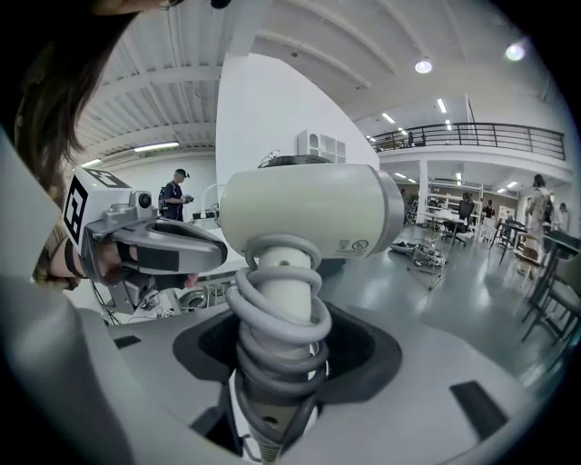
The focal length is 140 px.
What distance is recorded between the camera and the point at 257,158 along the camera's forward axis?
1.68 m

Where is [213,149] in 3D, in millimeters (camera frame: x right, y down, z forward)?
(-1981, -2264, 3050)

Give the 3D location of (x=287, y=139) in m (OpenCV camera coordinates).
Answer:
(-0.010, -1.440, 1.836)

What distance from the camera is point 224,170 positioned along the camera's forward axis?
1.00 metres

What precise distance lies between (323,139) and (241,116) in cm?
146.3

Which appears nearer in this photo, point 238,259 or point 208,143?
point 238,259

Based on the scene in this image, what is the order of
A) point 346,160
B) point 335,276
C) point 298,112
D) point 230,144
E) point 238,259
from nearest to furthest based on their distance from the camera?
point 238,259
point 230,144
point 335,276
point 298,112
point 346,160

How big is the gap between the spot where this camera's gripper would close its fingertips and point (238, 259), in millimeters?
494

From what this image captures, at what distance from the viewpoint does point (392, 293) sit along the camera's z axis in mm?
920

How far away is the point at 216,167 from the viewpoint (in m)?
0.97

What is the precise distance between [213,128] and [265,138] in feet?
4.97

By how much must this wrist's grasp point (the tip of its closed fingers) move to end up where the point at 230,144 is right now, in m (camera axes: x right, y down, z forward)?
(-0.468, -0.787, 0.852)

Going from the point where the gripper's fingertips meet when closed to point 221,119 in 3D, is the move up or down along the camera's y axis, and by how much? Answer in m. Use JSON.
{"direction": "up", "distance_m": 0.987}

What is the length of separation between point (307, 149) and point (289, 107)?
2.583ft

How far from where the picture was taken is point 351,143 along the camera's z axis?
2.41m

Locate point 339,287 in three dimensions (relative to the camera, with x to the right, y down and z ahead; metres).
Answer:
(0.432, 0.452, 1.076)

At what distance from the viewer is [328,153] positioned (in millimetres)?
2018

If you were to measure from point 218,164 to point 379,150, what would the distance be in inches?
236.37

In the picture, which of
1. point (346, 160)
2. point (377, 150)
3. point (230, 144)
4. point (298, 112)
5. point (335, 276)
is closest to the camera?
point (230, 144)

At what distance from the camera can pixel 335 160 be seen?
6.918 ft

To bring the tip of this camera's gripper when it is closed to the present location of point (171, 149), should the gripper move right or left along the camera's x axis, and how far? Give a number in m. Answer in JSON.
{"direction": "left", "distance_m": 3.000}

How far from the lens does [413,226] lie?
10.400 feet

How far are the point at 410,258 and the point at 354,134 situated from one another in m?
2.65

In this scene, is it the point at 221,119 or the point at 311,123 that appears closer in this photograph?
the point at 221,119

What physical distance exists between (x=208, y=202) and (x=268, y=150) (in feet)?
8.07

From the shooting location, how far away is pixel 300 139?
6.241ft

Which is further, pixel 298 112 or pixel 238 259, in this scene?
pixel 298 112
